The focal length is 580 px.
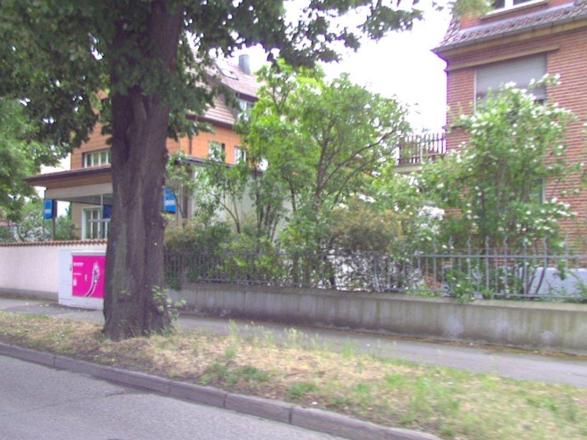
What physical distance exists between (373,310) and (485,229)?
8.83 feet

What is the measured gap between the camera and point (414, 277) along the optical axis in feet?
35.1

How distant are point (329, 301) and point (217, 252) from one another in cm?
323

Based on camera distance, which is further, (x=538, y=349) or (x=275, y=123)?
(x=275, y=123)

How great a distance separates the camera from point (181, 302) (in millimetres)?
9070

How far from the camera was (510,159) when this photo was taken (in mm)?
10175

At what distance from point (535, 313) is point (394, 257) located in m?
3.18

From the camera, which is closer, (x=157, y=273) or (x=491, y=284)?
(x=157, y=273)

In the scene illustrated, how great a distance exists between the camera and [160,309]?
27.5ft

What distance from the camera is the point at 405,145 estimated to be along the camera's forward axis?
47.0 feet

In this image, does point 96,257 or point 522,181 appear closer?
point 522,181

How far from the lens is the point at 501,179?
1050 cm

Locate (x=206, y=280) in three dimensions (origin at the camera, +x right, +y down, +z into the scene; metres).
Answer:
(-2.10, 1.39, 13.68)

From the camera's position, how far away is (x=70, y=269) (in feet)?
52.0

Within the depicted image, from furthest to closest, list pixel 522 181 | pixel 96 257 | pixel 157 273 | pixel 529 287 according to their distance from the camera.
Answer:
pixel 96 257, pixel 522 181, pixel 529 287, pixel 157 273

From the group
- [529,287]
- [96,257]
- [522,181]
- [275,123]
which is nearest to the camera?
[529,287]

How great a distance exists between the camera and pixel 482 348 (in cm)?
926

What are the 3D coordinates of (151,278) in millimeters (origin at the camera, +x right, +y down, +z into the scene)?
(-2136, 843, 8524)

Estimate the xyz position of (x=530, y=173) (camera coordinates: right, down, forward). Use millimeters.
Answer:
(4204, -787, 10860)

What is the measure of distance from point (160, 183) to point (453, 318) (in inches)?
207

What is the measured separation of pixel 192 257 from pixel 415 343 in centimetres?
619

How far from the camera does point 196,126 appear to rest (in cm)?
1056

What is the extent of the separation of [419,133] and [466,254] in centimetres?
459
